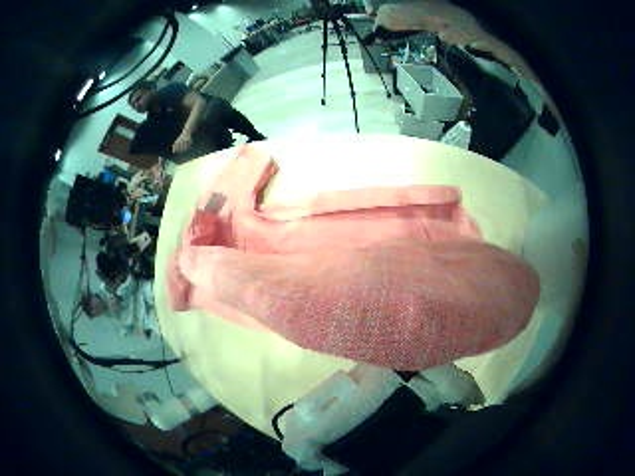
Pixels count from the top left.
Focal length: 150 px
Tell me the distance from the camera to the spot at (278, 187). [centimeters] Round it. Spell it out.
twenty-four centimetres
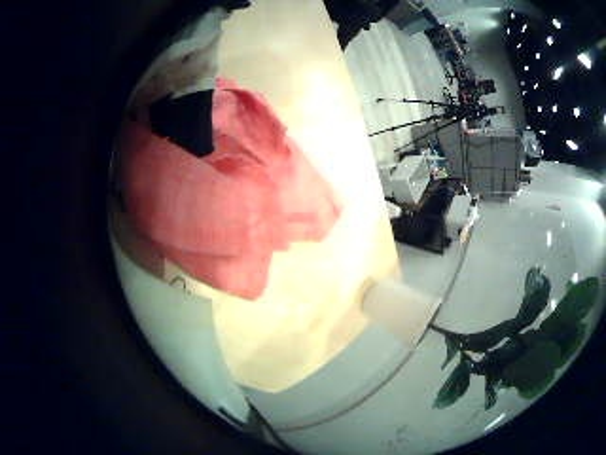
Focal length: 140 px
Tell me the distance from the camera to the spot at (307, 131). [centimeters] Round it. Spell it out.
twenty-four centimetres
